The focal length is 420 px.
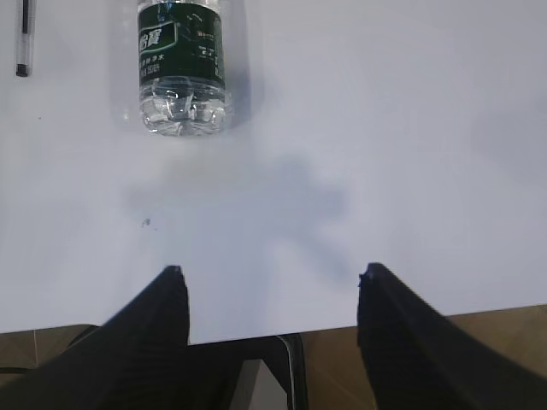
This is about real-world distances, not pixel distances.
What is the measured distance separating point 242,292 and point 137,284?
83 mm

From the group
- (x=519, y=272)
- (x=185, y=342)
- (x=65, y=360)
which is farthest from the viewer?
(x=519, y=272)

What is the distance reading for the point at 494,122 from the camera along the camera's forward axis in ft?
1.050

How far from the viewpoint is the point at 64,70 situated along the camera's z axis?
1.153ft

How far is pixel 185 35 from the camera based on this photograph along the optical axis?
286 mm

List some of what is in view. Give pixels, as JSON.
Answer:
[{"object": "water bottle", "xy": [181, 60]}]

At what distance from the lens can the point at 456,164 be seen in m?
0.319

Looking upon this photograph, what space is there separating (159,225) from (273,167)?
3.95 inches

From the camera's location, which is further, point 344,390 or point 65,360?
point 344,390

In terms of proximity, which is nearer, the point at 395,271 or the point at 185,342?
the point at 185,342

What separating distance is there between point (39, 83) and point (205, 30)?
160 mm

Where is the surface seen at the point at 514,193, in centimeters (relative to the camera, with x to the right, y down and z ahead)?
(17.7, 0.3, 31.3)

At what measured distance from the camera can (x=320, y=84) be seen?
0.333 m

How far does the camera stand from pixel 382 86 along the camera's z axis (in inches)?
12.97

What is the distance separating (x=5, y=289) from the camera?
0.335 meters

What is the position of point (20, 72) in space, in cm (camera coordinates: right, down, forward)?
(-21.0, -9.6, 34.8)

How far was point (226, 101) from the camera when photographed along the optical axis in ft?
1.109
